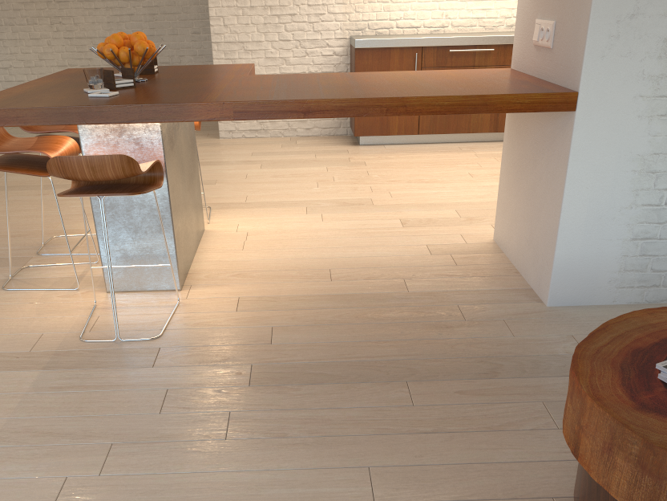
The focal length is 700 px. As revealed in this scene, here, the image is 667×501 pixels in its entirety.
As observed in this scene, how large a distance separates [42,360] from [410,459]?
1582mm

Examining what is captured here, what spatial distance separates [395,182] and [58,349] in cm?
324

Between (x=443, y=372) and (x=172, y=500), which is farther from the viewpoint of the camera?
(x=443, y=372)

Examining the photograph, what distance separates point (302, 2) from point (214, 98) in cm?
439

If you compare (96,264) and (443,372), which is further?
(96,264)

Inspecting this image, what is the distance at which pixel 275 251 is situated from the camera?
13.2ft

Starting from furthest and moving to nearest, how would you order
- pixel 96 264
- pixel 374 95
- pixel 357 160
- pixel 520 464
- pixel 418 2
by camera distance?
pixel 418 2 → pixel 357 160 → pixel 96 264 → pixel 374 95 → pixel 520 464

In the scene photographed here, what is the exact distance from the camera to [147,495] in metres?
1.95

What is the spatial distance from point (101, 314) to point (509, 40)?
4.80 metres

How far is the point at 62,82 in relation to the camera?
3.70 m

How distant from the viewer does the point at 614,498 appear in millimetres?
1659

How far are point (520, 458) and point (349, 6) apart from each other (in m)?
5.76

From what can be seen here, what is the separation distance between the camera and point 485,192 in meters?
5.21

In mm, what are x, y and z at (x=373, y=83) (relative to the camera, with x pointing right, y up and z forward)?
(177, 737, 3351)

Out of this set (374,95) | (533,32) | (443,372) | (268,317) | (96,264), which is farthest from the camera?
(96,264)

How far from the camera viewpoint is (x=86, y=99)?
3024 mm

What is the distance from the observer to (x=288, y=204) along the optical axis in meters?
4.98

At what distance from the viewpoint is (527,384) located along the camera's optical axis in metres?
2.55

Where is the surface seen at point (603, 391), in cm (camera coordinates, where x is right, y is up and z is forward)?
(64, -33, 164)

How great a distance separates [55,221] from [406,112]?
9.09 ft

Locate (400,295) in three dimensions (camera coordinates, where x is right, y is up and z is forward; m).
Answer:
(0.32, -0.22, 3.39)

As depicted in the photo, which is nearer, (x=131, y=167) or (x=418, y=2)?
(x=131, y=167)

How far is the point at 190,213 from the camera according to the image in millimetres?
3909
